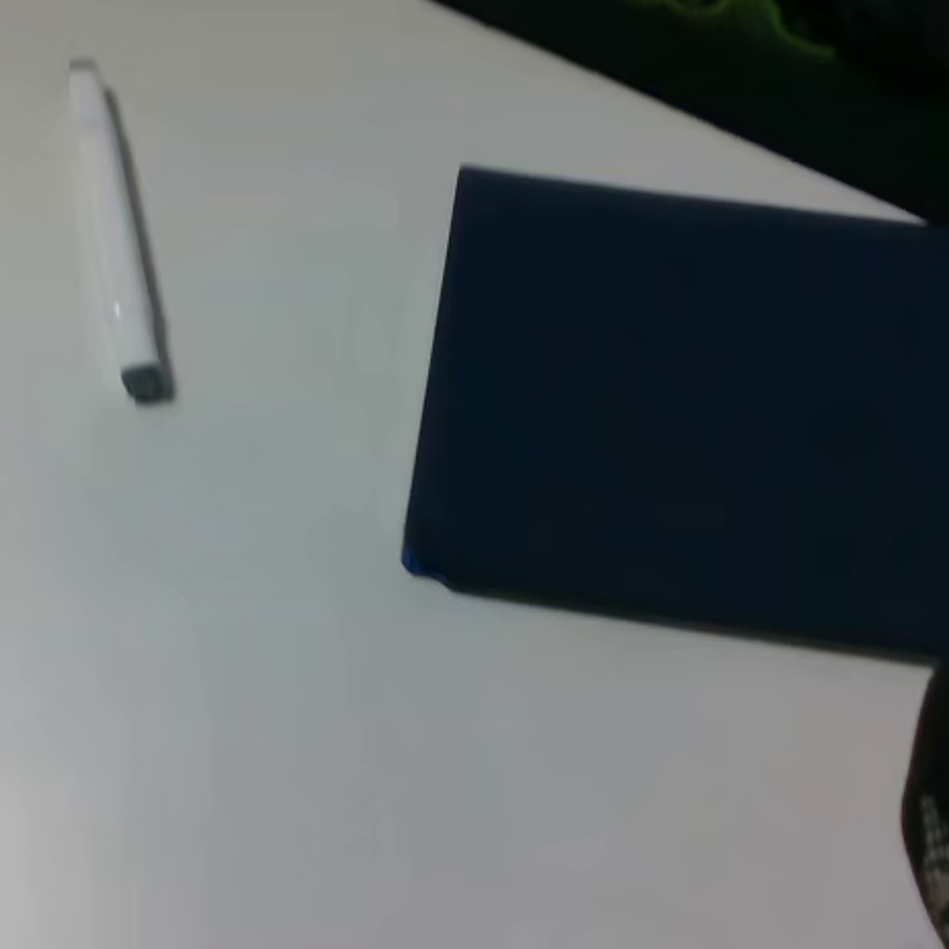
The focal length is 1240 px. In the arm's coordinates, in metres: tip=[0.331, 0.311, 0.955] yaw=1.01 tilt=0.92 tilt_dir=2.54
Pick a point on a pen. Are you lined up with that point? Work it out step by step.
Pen: pixel (117, 234)
Where the gripper would land, going straight down: below the picture
Error right in the picture: about -0.069 m
Error up in the picture: about 0.245 m
Picture right, in the arm's axes = (cos(yaw), sin(yaw)) = (cos(1.01), sin(1.01)) = (0.532, 0.847)
Picture up, in the arm's axes = (-sin(yaw), cos(yaw)) = (-0.847, 0.532)
Move = error right * picture right + error up * picture up = -0.069 * (0.532, 0.847) + 0.245 * (-0.847, 0.532) = (-0.244, 0.072) m
Target = tip + move = (0.331, 0.311) + (-0.244, 0.072) = (0.087, 0.383) m
Length of the move = sqrt((-0.244)^2 + 0.072^2) = 0.254 m
Lined up (within 0.02 m)? 0.254 >= 0.02, so no
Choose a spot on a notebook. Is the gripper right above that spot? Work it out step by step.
Notebook: pixel (702, 419)
Where the gripper would land, going straight down: below the picture
Error right in the picture: about 0.123 m
Error up in the picture: about 0.175 m
Picture right, in the arm's axes = (cos(yaw), sin(yaw)) = (cos(1.01), sin(1.01)) = (0.532, 0.847)
Picture up, in the arm's axes = (-sin(yaw), cos(yaw)) = (-0.847, 0.532)
Move = error right * picture right + error up * picture up = 0.123 * (0.532, 0.847) + 0.175 * (-0.847, 0.532) = (-0.083, 0.197) m
Target = tip + move = (0.331, 0.311) + (-0.083, 0.197) = (0.248, 0.508) m
Length of the move = sqrt((-0.083)^2 + 0.197^2) = 0.214 m
Lined up (within 0.02 m)? 0.214 >= 0.02, so no
